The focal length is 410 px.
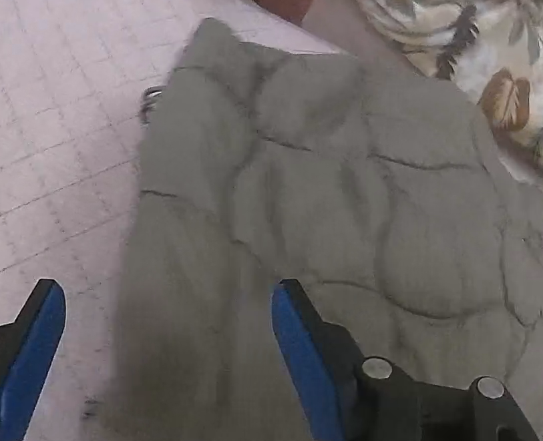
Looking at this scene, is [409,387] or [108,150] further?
[108,150]

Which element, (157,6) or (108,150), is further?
(157,6)

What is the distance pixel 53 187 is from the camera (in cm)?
24.8

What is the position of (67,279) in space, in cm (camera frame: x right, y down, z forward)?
(-12.2, 3.9, 22.7)

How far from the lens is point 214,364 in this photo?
6.63 inches

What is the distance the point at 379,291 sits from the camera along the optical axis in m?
0.216

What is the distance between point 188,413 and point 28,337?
0.100 metres

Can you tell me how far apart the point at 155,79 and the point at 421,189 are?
0.246 m

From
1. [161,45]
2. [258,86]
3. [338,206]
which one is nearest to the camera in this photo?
[338,206]

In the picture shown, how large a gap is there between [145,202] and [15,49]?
227 mm

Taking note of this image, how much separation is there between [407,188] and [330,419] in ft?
0.656

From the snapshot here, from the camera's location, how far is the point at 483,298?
0.767 feet

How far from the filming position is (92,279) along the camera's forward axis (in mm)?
235

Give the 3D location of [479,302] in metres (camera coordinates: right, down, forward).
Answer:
(0.133, 0.052, 0.231)

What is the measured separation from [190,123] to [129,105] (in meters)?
0.120

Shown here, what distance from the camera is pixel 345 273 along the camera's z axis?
8.41 inches

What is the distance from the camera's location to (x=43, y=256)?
224mm

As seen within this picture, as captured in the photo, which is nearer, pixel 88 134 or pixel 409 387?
pixel 409 387

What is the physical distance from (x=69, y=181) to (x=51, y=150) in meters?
0.030

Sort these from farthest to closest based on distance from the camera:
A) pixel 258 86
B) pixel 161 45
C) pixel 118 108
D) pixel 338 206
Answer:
pixel 161 45 → pixel 118 108 → pixel 258 86 → pixel 338 206

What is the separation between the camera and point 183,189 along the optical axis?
0.203 m

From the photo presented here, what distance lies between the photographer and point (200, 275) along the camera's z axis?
183mm

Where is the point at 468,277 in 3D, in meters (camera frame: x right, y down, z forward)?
(0.125, 0.037, 0.234)
